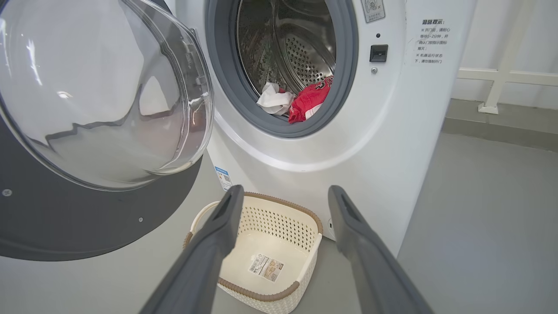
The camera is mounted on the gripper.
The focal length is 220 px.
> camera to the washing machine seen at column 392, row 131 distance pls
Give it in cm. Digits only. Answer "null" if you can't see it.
29.8
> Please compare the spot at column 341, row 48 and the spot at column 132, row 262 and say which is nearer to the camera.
spot at column 341, row 48
